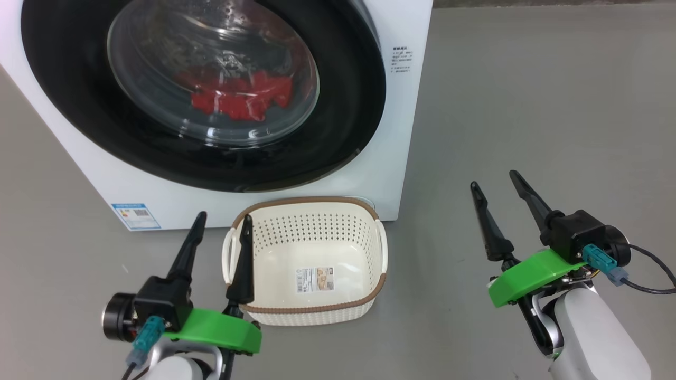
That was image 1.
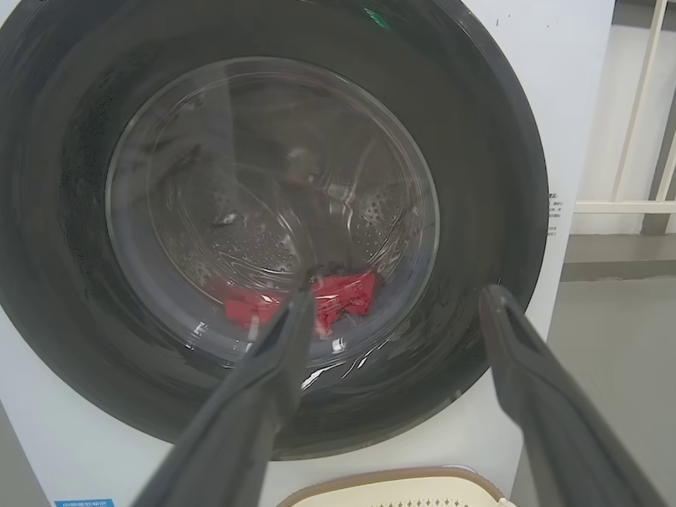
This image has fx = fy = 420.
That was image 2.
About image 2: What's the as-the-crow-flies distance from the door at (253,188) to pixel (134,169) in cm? 10.8 cm
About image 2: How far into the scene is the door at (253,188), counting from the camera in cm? 44.9 cm
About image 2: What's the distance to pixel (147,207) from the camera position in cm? 43.3 cm
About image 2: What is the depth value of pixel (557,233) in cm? 40.2 cm
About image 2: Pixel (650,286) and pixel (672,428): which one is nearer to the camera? pixel (672,428)
